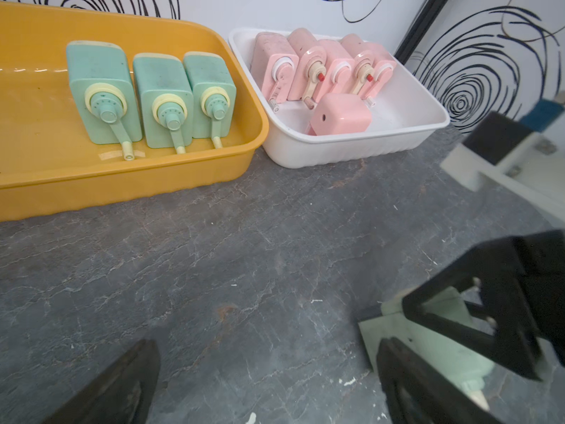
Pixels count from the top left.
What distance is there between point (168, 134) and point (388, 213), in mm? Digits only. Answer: 325
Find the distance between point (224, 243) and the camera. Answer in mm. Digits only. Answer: 261
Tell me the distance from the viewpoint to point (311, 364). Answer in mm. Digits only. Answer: 227
